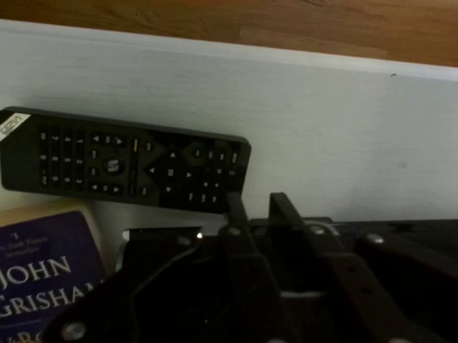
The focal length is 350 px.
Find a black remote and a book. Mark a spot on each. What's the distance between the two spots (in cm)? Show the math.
Black remote: at (71, 155), depth: about 22.5 cm
Book: at (25, 250), depth: about 24.7 cm
Offset in the image plane: about 7.8 cm
Depth offset = 24.7 - 22.5 = 2.2 cm
Distance = sqrt(offset in the image plane^2 + depth offset^2) = sqrt(7.8^2 + 2.2^2) = 8.1 cm
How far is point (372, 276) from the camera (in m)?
0.094
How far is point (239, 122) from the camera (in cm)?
24.8
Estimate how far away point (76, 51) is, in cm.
22.7
